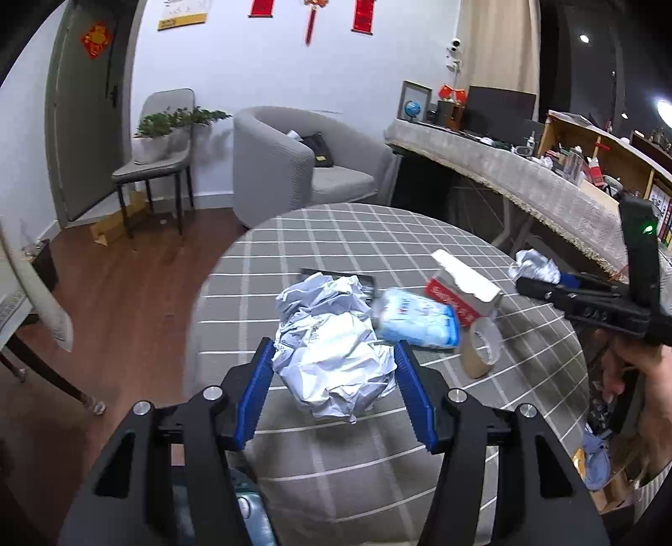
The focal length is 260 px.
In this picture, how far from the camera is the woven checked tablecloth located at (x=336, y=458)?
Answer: 129 mm
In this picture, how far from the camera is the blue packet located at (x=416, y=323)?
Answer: 205 mm
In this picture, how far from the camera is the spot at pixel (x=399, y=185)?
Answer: 1552 mm
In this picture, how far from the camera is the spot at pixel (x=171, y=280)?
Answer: 967 mm
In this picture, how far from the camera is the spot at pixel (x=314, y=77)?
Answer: 1214 mm
